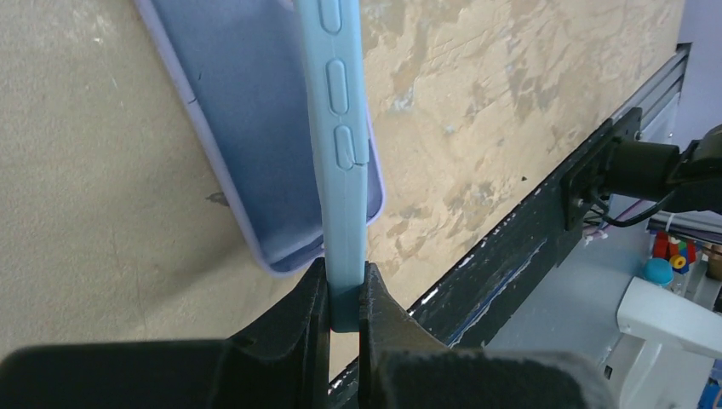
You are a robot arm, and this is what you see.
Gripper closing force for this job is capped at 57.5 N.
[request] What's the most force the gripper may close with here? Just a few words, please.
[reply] 57.5 N
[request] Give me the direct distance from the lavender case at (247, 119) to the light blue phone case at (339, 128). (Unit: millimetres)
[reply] 80 millimeters
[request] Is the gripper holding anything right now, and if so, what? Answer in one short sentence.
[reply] It is holding a light blue, phone-case-like object by its end.
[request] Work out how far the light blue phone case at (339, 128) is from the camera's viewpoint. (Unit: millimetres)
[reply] 83 millimeters
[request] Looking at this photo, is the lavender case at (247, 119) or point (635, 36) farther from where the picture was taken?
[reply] point (635, 36)
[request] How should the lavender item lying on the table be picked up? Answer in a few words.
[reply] Gently, by its raised rim
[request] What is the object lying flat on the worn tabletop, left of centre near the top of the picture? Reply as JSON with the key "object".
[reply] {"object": "shallow lavender case with raised edges"}
